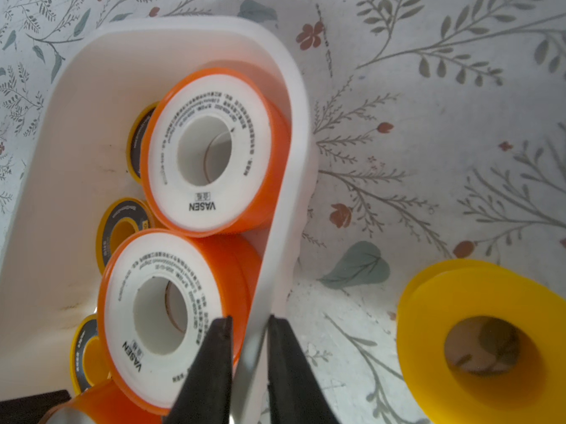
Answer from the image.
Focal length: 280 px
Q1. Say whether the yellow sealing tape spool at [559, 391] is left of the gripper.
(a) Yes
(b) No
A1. (b)

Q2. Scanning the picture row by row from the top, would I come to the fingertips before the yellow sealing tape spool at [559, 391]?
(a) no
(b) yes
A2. (b)

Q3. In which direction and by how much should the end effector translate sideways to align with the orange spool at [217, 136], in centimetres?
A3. 1.7 centimetres to the left

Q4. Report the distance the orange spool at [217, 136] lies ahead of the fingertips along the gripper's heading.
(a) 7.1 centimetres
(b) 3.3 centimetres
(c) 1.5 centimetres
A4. (a)

